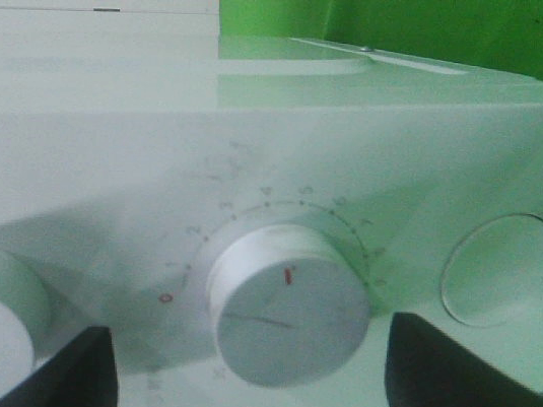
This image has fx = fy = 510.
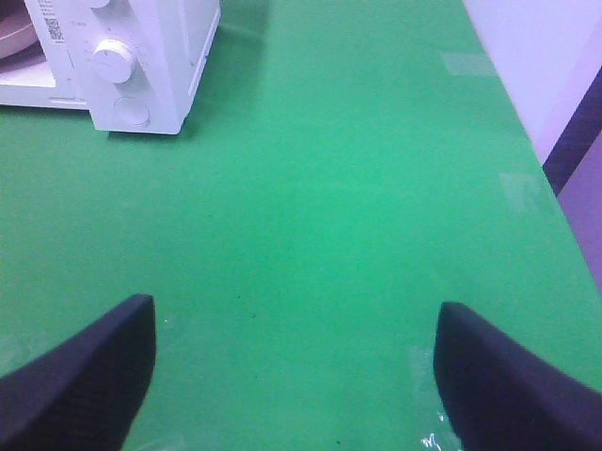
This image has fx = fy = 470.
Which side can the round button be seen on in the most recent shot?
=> Left
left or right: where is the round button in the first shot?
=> Right
